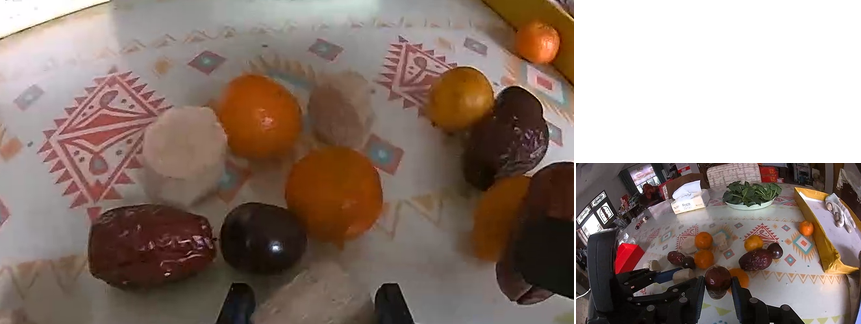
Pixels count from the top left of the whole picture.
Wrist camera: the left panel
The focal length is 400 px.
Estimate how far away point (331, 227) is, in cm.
13.2
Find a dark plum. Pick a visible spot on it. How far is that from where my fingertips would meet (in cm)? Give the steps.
Where the fingertips would meet: pixel (314, 294), depth ≈ 13.1 cm
Dark plum: pixel (262, 237), depth ≈ 11.9 cm
Ahead = object depth - fingertip depth = 11.9 - 13.1 = -1.2 cm
Right of the fingertips ≈ -1.6 cm
Down from the fingertips ≈ -2.1 cm
Straight-line distance = sqrt(ahead^2 + right^2 + down^2) = sqrt((-1.2)^2 + (-1.6)^2 + (-2.1)^2) = 2.9 cm
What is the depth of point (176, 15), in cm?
25.1
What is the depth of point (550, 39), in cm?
23.4
